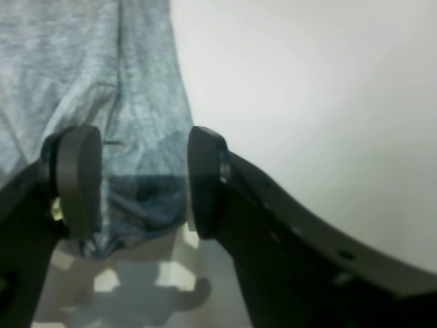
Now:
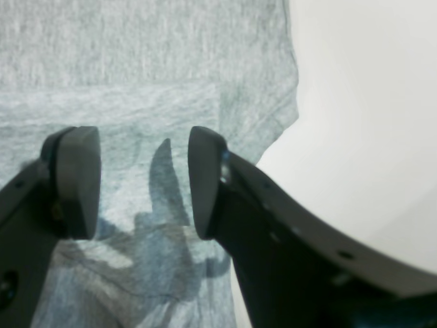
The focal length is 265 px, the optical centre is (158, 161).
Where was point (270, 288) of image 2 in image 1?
on the gripper
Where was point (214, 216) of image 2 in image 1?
on the gripper
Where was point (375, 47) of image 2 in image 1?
out of view
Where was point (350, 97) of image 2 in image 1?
out of view
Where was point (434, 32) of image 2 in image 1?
out of view
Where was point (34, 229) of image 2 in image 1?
on the gripper
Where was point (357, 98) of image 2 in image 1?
out of view
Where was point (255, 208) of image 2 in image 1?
on the gripper
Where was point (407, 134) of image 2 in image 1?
out of view
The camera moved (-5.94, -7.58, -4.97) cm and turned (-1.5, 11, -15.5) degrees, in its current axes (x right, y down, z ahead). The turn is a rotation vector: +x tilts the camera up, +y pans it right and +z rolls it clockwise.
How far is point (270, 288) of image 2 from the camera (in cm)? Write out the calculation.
Same point in image 1: it moves with the camera, so can't triangulate
Estimated depth ≈ 6.5 cm
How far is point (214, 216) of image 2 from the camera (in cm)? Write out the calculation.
Same point in image 1: it moves with the camera, so can't triangulate
Estimated depth ≈ 8.3 cm
